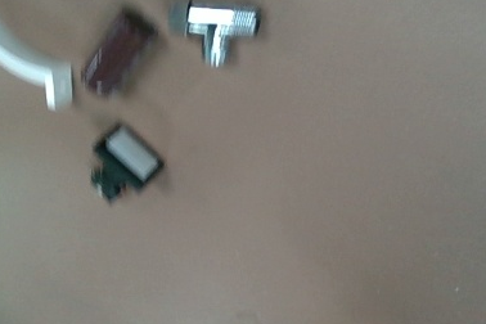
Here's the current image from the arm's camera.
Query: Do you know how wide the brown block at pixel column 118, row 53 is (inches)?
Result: About 1.2 in across.
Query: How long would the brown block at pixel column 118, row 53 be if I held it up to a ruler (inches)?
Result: 2.5 in.
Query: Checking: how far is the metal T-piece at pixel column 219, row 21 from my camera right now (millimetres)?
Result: Somewhere near 315 mm.
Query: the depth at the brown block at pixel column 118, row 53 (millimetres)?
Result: Somewhere near 342 mm.
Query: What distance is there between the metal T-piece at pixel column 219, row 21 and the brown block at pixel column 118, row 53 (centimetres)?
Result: They're about 7.6 cm apart.
